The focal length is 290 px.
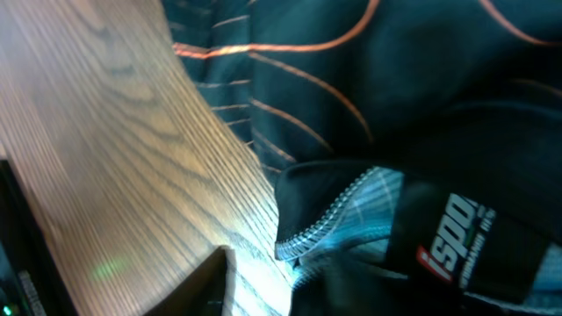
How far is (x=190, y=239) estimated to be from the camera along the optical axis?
16.8cm

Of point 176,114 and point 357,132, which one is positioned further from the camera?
point 176,114

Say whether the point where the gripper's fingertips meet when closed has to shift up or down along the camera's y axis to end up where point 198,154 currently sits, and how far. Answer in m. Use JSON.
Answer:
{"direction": "up", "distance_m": 0.036}

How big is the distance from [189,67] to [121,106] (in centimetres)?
6.9

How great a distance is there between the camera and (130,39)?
0.596ft

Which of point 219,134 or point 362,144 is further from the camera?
point 219,134

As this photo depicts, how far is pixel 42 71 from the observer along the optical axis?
0.787 ft

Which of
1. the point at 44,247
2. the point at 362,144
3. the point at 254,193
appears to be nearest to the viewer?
the point at 362,144

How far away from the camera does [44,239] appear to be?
0.26m

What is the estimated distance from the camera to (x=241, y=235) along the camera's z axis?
0.15 metres

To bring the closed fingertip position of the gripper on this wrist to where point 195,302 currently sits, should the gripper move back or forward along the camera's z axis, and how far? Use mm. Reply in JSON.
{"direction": "back", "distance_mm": 36}

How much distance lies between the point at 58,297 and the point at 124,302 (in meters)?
0.09

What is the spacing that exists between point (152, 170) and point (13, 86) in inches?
8.17

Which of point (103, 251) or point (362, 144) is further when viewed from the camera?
point (103, 251)

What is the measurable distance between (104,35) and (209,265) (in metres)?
0.19

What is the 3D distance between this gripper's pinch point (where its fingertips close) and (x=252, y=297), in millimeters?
68

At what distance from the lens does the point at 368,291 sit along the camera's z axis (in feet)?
0.20

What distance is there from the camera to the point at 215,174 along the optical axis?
0.510 feet

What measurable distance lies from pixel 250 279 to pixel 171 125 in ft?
0.32

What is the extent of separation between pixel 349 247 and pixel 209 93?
0.10m

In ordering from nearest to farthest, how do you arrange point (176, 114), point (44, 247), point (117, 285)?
point (176, 114)
point (117, 285)
point (44, 247)

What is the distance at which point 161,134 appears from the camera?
0.572 ft

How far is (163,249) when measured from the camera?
0.18 metres

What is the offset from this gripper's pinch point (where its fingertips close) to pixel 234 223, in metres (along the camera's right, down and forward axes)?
(-0.023, 0.001, 0.057)

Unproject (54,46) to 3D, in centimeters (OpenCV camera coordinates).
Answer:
(-18.1, -9.0, 22.8)

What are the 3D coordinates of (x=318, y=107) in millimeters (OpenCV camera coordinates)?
(14, -17, 101)

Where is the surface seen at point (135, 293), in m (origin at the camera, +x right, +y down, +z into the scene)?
(-0.101, 0.097, 0.200)
